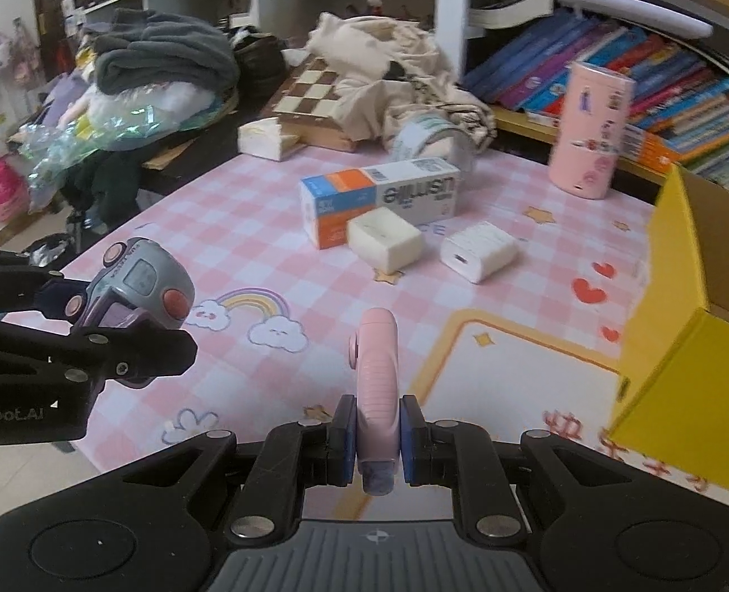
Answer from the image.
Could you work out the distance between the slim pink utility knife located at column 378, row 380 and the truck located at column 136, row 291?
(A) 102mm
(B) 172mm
A
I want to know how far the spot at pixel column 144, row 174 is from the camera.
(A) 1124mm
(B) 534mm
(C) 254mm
B
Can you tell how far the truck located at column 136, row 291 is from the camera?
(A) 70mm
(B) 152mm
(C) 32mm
B
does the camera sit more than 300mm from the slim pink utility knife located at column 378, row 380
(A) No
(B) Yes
A
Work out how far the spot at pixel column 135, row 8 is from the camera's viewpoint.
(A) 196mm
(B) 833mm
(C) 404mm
B
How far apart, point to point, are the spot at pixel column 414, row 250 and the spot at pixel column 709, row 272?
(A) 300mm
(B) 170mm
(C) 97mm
A
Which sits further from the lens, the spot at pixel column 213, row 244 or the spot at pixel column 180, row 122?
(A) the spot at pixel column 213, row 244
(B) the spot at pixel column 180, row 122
B
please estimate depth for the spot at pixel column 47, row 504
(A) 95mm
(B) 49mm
B
